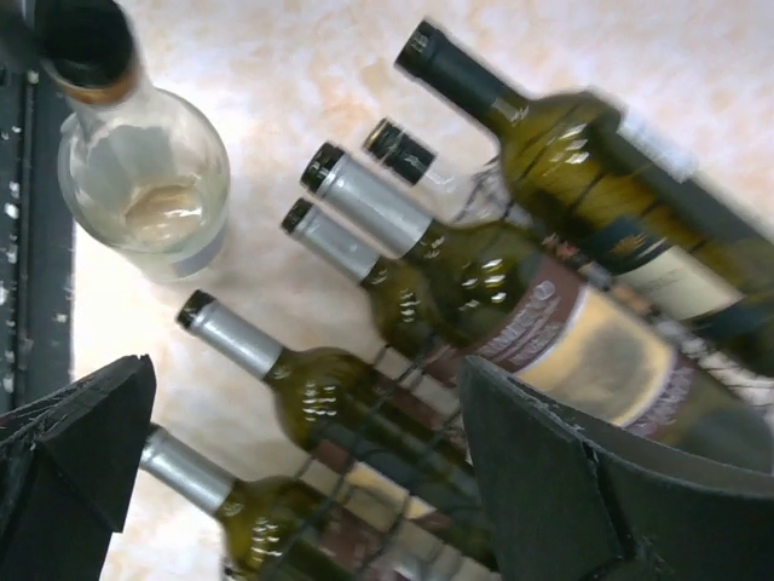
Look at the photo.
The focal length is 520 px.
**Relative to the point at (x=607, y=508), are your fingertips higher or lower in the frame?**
higher

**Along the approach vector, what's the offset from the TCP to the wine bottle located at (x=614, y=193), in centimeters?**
13.6 centimeters

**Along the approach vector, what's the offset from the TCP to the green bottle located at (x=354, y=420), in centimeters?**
7.3 centimeters

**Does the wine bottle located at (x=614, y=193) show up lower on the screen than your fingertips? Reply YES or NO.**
NO

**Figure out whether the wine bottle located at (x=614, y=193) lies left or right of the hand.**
right

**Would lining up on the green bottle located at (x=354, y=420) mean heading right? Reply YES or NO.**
YES

